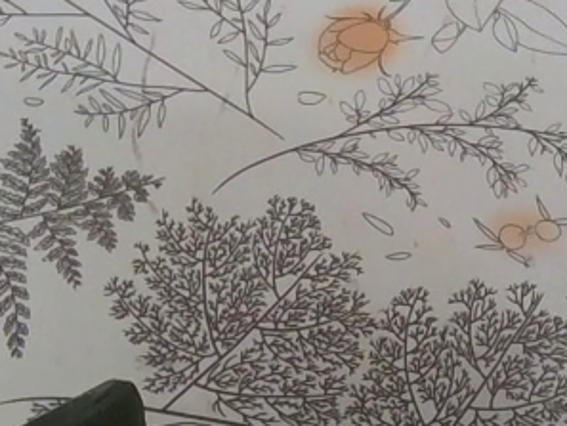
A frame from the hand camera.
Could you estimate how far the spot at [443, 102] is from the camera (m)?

about 0.197 meters

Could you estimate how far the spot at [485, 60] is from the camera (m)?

about 0.201 meters

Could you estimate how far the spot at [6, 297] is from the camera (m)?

about 0.187 meters

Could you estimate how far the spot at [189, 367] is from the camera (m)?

about 0.176 meters

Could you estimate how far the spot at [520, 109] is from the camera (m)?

about 0.194 meters

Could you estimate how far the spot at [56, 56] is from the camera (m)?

about 0.211 meters

